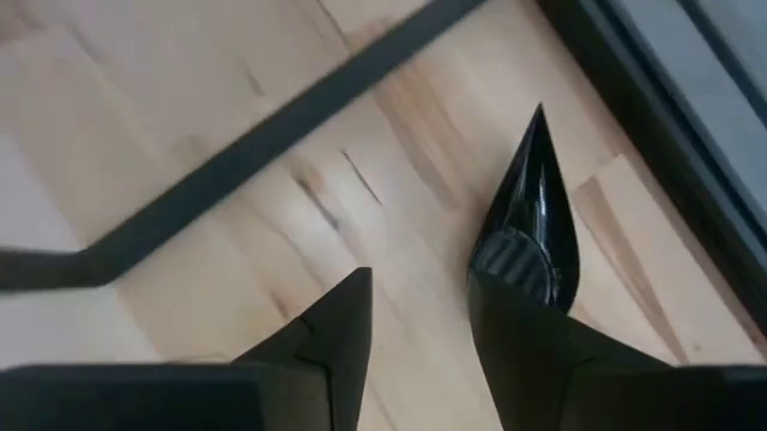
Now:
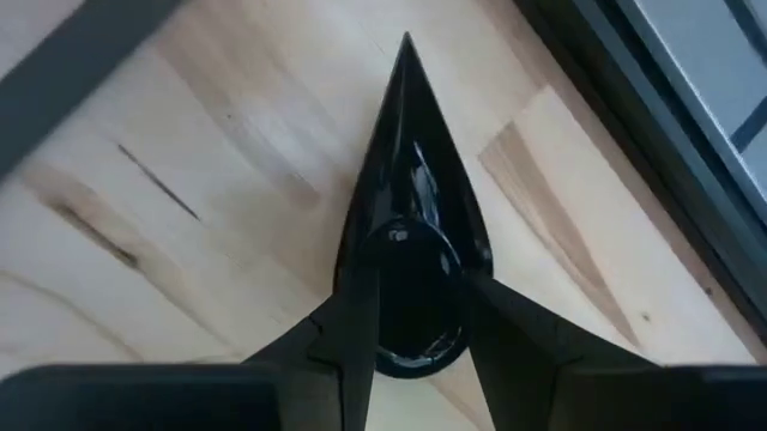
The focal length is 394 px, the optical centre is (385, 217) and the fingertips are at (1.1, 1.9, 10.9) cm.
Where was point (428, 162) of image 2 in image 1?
[545, 199]
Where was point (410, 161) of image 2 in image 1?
[533, 196]
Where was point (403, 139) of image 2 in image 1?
[527, 179]
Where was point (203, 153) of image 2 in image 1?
[390, 163]
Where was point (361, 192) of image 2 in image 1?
[493, 210]
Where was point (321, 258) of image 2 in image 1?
[454, 247]
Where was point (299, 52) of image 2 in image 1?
[457, 110]
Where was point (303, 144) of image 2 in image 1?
[455, 170]
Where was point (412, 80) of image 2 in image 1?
[538, 139]
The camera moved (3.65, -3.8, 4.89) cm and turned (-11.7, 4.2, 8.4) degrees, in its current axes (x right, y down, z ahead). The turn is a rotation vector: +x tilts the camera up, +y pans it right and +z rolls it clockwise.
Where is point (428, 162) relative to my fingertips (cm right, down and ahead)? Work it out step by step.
Match in image 1: (545, 199)
Lens distortion: small
With the camera's turn undone = (545, 199) rotated by (11.7, -4.2, -8.4) degrees = (507, 97)
Parallax in x = 507 - 428 = 79 px
Pixels from centre = 507 - 385 = 122 px
Depth = (focal length * move right - pixels from centre * move ahead) / parallax = (394 * 3.65 - 122 * 4.89) / 79 = (1438.1 - 596.58) / 79 = 841.52 / 79 = 10.7 cm
Right of the camera = (x - centre x) * depth / focal length = (428 - 385) * 10.7 / 394 = 1.2 cm
Down from the camera = (y - centre y) * depth / focal length = (162 - 217) * 10.7 / 394 = -1.5 cm
From the fingertips = (right, down, depth) - fingertips = (1.2, -1.5, 10.7) - (1.1, 1.9, 10.9) = (0.1, -3.4, -0.2) cm
Is that point where the fingertips would close? no
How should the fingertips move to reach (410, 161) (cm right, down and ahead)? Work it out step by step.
Match in image 1: (533, 196)
Lens distortion: small
With the camera's turn undone = (533, 196) rotated by (11.7, -4.2, -8.4) degrees = (495, 95)
Parallax in x = 495 - 410 = 85 px
Pixels from centre = 495 - 385 = 110 px
Depth = (focal length * move right - pixels from centre * move ahead) / parallax = (394 * 3.65 - 110 * 4.89) / 85 = (1438.1 - 537.9) / 85 = 900.2 / 85 = 10.6 cm
Right of the camera = (x - centre x) * depth / focal length = (410 - 385) * 10.6 / 394 = 0.7 cm
Down from the camera = (y - centre y) * depth / focal length = (161 - 217) * 10.6 / 394 = -1.5 cm
From the fingertips = (right, down, depth) - fingertips = (0.7, -1.5, 10.6) - (1.1, 1.9, 10.9) = (-0.4, -3.4, -0.3) cm
Is that point where the fingertips would close? no
